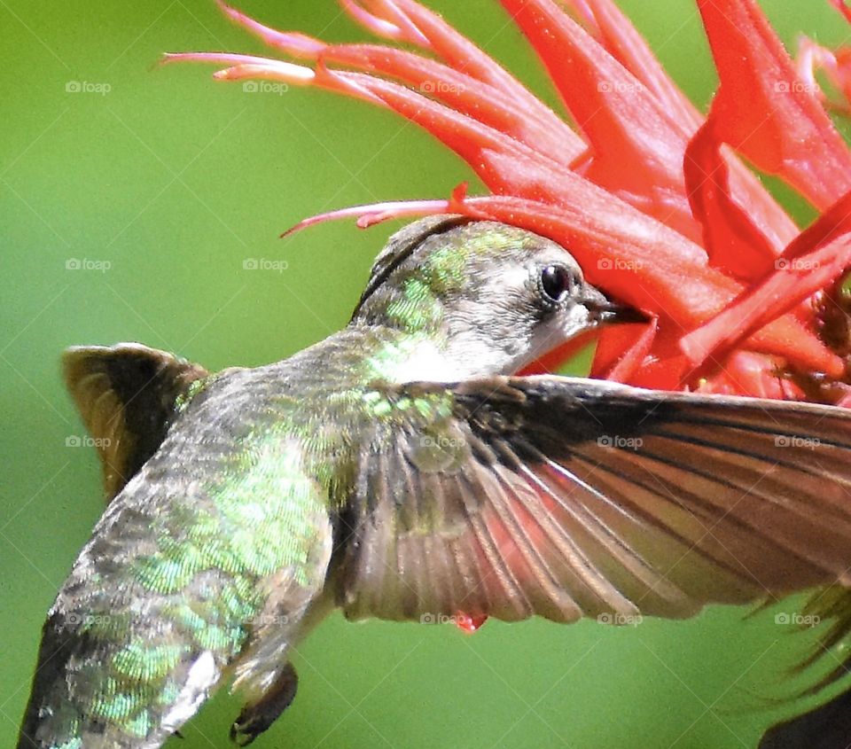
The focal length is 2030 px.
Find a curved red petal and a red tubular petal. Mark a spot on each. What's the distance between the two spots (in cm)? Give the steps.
Curved red petal: pixel (465, 97), depth: about 16.5 cm
Red tubular petal: pixel (653, 276), depth: about 15.6 cm
Difference across the image: about 2.1 cm
Depth difference = 16.5 - 15.6 = 0.9 cm
Total distance = sqrt(difference across the image^2 + depth difference^2) = sqrt(2.1^2 + 0.9^2) = 2.3 cm
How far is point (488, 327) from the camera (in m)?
0.164
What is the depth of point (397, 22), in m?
0.175
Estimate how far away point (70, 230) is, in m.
0.220
